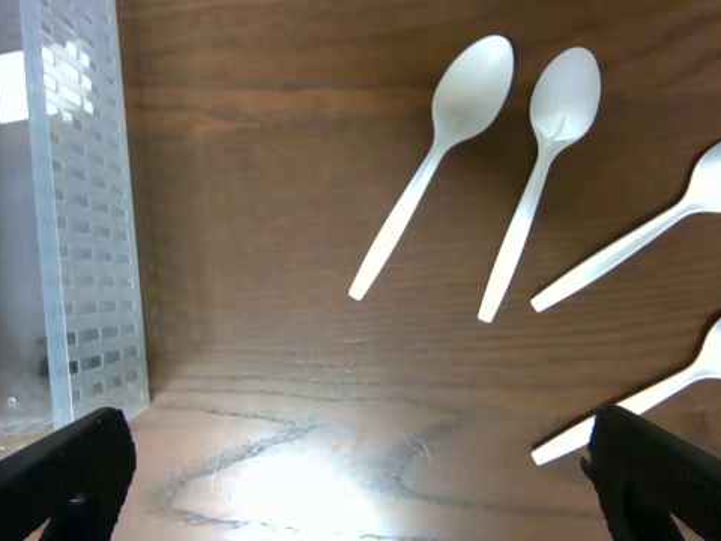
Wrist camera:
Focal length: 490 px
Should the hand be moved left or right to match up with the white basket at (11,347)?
It's left for the white basket at (11,347).
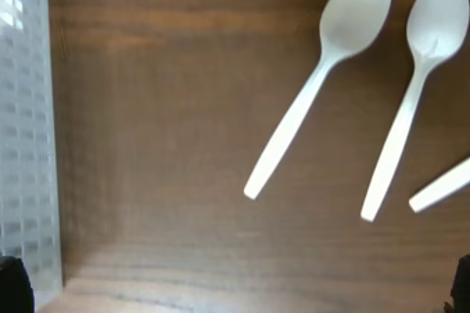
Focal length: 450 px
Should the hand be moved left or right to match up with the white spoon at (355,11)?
It's right for the white spoon at (355,11).
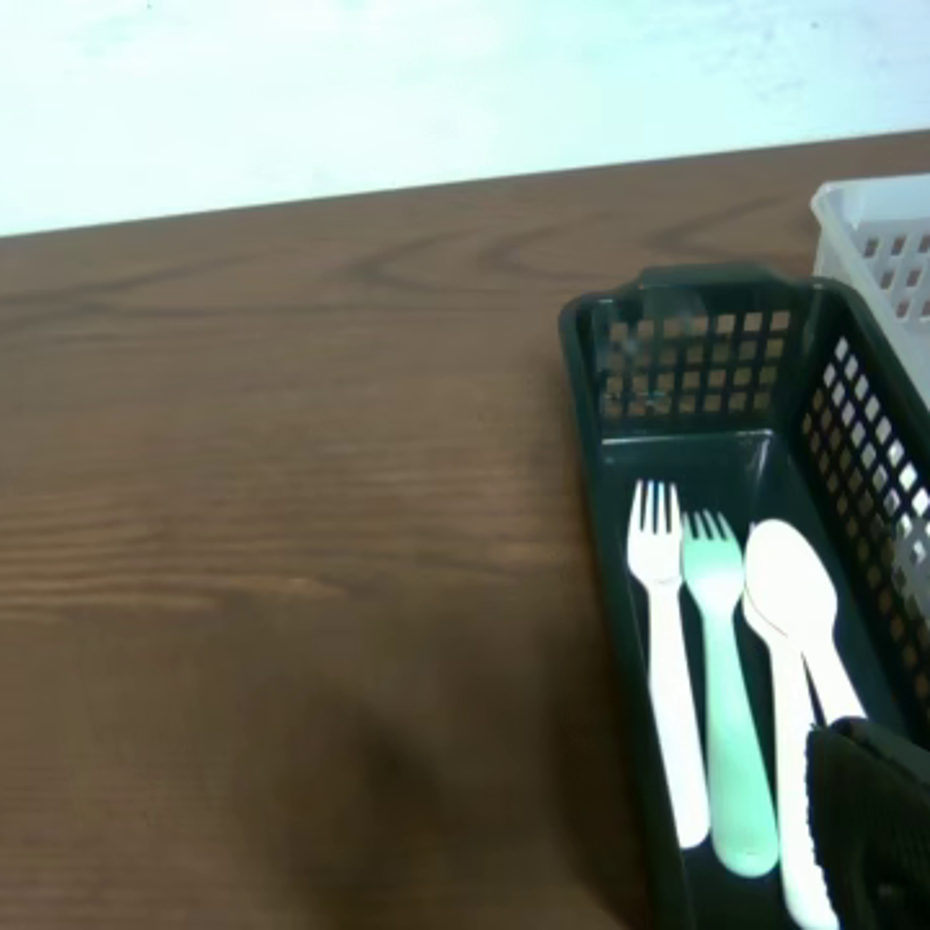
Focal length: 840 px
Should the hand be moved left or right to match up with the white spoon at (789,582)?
It's right for the white spoon at (789,582).
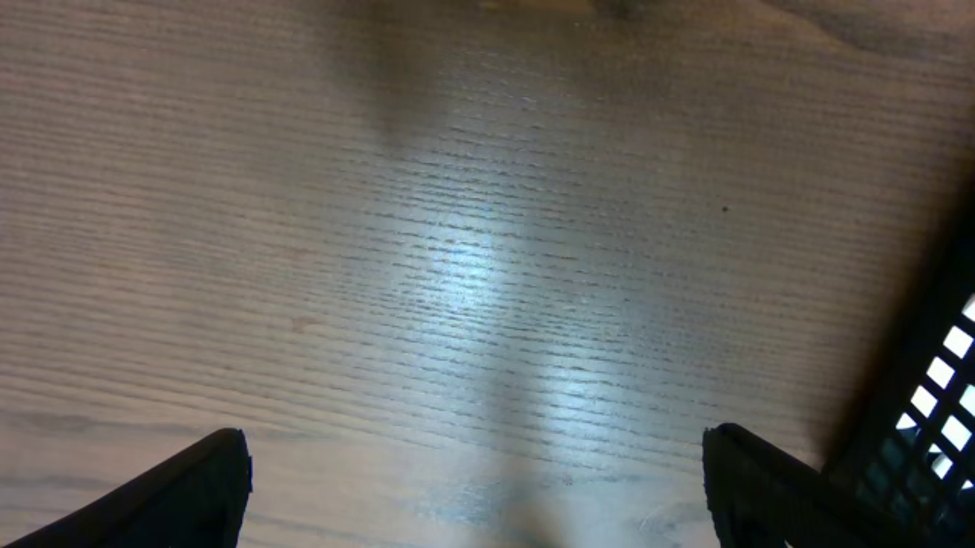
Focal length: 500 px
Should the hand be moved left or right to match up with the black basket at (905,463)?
It's right for the black basket at (905,463).
